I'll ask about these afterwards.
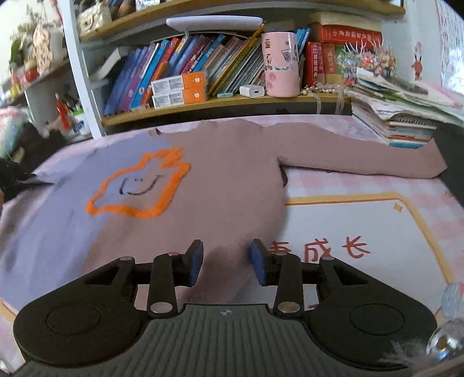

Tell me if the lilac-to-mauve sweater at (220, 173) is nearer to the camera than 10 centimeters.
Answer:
no
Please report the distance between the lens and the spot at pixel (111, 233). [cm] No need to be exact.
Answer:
18 centimeters
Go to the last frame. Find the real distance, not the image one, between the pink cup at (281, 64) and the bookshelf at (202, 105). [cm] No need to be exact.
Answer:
22 centimeters
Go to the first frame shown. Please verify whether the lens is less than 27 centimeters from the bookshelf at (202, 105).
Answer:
no
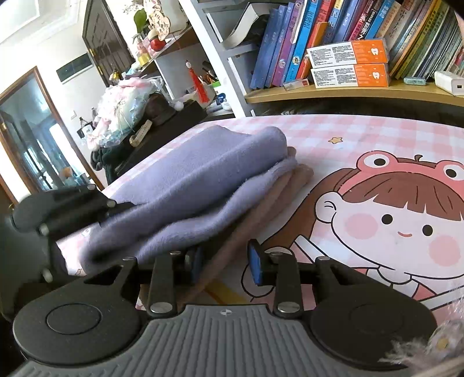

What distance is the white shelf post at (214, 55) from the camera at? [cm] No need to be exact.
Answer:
43 centimeters
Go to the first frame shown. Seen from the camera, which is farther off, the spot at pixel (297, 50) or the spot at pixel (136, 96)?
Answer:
the spot at pixel (136, 96)
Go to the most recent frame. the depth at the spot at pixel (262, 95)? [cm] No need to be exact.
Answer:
45 centimeters
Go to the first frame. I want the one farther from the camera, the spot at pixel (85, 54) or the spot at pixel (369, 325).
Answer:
the spot at pixel (85, 54)
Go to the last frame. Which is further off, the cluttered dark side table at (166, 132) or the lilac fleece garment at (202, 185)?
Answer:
the cluttered dark side table
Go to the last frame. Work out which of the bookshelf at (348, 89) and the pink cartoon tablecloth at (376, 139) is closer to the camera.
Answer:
the pink cartoon tablecloth
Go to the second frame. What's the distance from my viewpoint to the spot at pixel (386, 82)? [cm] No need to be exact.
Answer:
24 centimeters
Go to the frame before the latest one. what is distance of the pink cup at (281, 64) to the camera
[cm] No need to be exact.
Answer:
42 centimeters
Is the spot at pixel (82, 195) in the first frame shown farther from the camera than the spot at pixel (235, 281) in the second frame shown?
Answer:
yes
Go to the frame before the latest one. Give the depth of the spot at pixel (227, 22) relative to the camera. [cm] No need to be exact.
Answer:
37 centimeters
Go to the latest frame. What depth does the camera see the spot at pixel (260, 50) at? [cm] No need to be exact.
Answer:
43 centimeters
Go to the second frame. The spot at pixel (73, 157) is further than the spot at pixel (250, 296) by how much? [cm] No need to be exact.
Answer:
214 centimeters
